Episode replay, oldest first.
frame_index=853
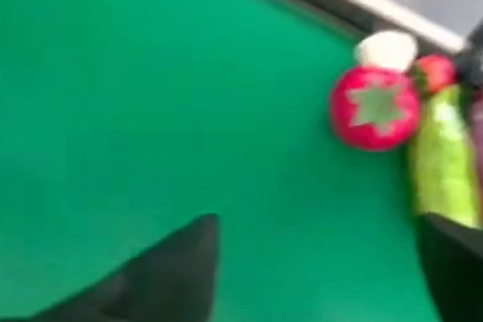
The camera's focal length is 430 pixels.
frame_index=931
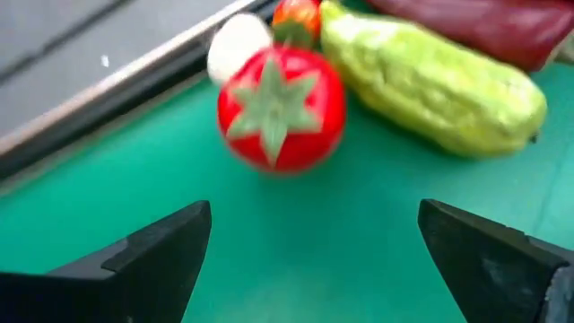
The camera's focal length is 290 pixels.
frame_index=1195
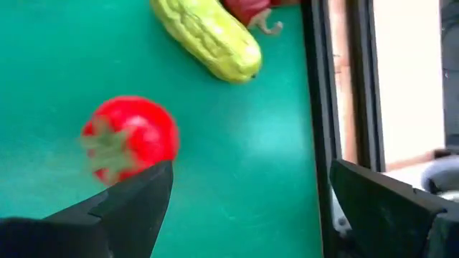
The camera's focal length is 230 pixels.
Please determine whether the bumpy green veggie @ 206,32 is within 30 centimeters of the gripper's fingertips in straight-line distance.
Yes
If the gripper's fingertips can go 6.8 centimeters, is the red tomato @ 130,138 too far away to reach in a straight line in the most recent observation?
Yes
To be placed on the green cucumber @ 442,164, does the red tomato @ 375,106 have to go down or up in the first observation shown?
down
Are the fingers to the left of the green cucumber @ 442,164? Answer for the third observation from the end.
Yes
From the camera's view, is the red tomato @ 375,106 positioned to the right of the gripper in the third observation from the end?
Yes
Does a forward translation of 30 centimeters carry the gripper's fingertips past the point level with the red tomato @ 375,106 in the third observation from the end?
Yes
